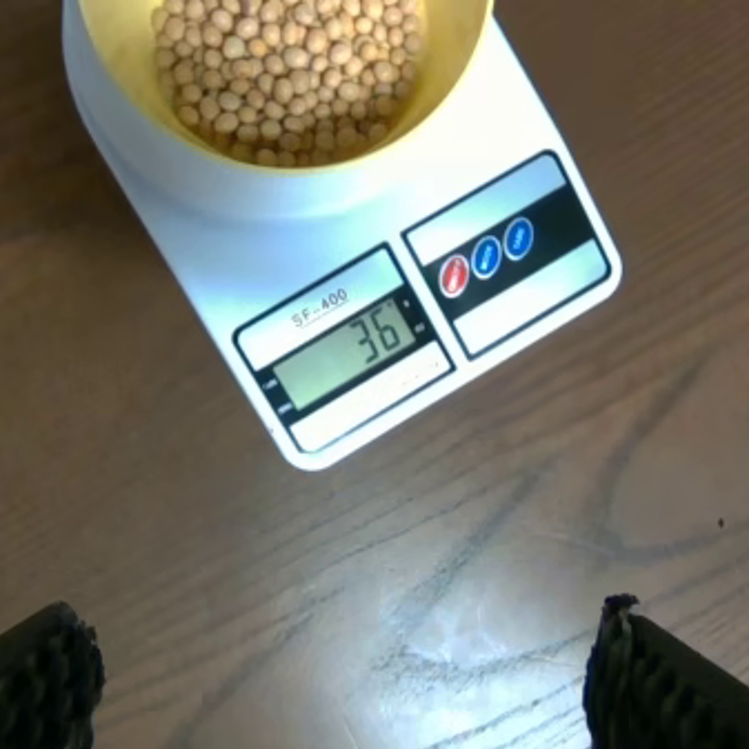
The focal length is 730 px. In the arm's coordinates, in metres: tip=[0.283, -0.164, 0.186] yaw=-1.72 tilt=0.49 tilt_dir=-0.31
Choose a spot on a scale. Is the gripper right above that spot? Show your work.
Scale: at (376, 274)
Spot straight below the gripper: (305, 497)
Gap right in the picture ≈ 0.026 m
Gap up in the picture ≈ 0.086 m
Picture right, in the arm's axes = (cos(yaw), sin(yaw)) = (cos(-1.72), sin(-1.72)) = (-0.149, -0.989)
Picture up, in the arm's axes = (-sin(yaw), cos(yaw)) = (0.989, -0.149)
Move = gap right × picture right + gap up × picture up = 0.026 × (-0.149, -0.989) + 0.086 × (0.989, -0.149) = (0.081, -0.039) m
Target = tip + move = (0.283, -0.164) + (0.081, -0.039) = (0.364, -0.203) m
Length of the move = √(0.081² + (-0.039)²) = 0.090 m
Lined up (within 0.02 m)? 0.090 ≥ 0.02, so no
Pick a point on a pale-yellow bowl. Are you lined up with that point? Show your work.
Pale-yellow bowl: at (125, 65)
Spot straight below the gripper: (305, 497)
Gap right in the picture ≈ -0.057 m
Gap up in the picture ≈ 0.136 m
Picture right, in the arm's axes = (cos(yaw), sin(yaw)) = (cos(-1.72), sin(-1.72)) = (-0.149, -0.989)
Picture up, in the arm's axes = (-sin(yaw), cos(yaw)) = (0.989, -0.149)
Move = gap right × picture right + gap up × picture up = -0.057 × (-0.149, -0.989) + 0.136 × (0.989, -0.149) = (0.143, 0.036) m
Target = tip + move = (0.283, -0.164) + (0.143, 0.036) = (0.426, -0.128) m
Length of the move = √(0.143² + 0.036²) = 0.147 m
Lined up (within 0.02 m)? 0.147 ≥ 0.02, so no
